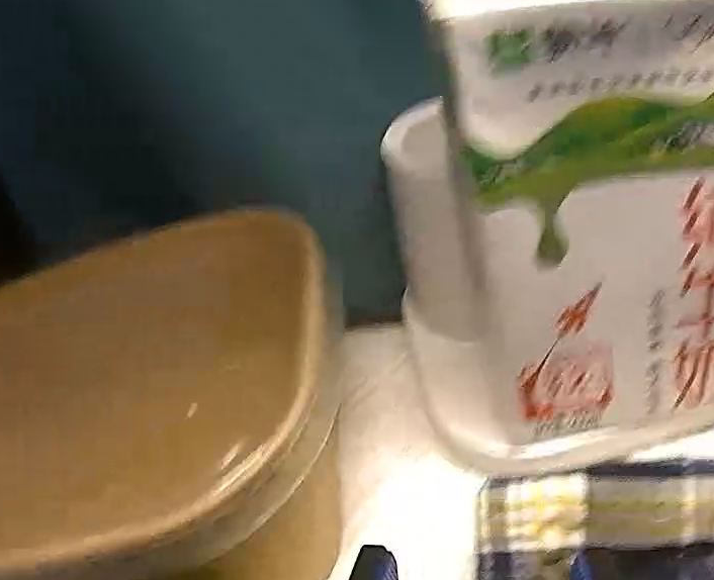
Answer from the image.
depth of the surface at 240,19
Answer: Around 152 mm
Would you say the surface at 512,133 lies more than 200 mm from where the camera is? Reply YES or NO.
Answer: NO
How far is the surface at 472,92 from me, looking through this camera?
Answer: Around 99 mm
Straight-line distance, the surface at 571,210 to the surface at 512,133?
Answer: Around 20 mm
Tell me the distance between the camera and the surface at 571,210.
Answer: Around 111 mm
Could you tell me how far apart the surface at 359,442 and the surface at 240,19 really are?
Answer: Around 122 mm
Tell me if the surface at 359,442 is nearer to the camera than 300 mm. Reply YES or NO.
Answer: YES
